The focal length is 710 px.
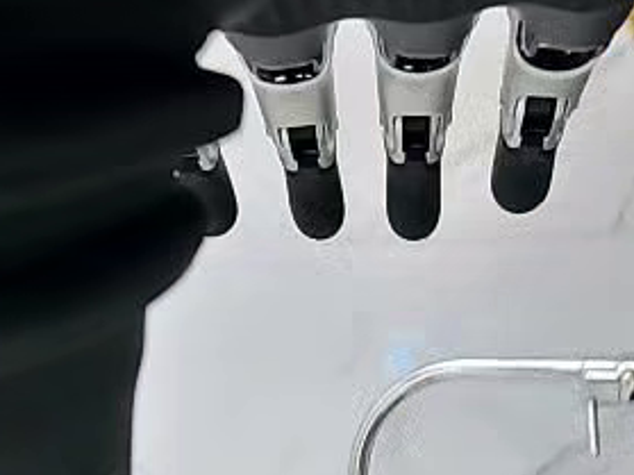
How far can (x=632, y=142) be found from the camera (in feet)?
2.30

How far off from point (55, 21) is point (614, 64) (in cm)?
74.0

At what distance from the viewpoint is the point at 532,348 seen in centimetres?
72.1

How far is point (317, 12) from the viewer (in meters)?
0.10

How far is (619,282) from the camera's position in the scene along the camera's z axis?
0.70 meters

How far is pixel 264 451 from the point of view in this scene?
79.7 centimetres

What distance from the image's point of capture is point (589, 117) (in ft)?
2.34

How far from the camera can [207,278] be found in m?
0.82

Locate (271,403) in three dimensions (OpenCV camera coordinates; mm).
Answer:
(-51, 189, 796)

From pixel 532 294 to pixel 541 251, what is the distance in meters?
0.05

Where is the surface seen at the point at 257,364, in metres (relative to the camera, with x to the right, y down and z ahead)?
(-0.066, 0.145, 0.801)

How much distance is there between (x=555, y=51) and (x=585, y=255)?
61.4cm

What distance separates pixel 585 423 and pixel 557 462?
1.98 inches

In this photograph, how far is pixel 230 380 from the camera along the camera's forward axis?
0.81 m

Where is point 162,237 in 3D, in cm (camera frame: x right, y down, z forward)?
(-1.5, 0.0, 7.0)

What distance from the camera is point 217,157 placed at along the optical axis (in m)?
0.16

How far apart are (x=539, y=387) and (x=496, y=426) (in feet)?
0.20
